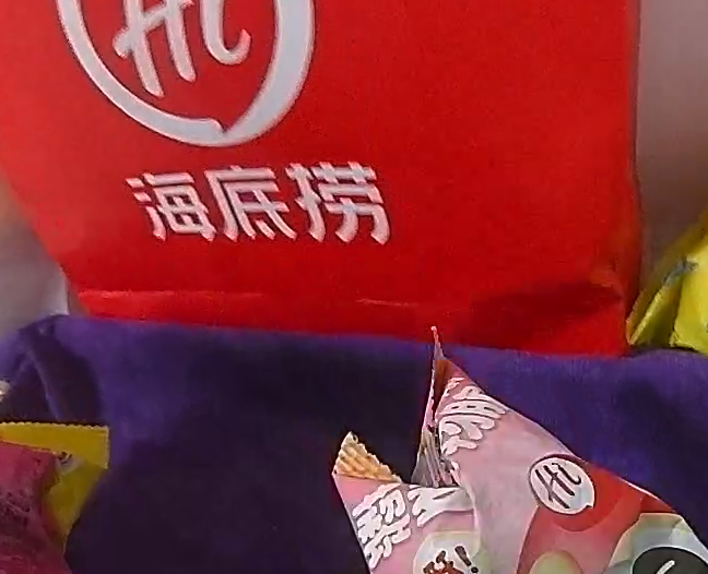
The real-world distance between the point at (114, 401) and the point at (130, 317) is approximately 3.7 cm.
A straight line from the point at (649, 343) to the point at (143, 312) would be 19.3 cm long.
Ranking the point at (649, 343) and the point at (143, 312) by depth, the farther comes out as the point at (143, 312).
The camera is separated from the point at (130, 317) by 27.1 cm.
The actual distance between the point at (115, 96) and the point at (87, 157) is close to 3.2 cm.
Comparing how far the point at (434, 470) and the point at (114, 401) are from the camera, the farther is the point at (114, 401).
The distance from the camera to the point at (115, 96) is 19.2 cm.
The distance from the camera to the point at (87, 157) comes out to 21.6 cm.
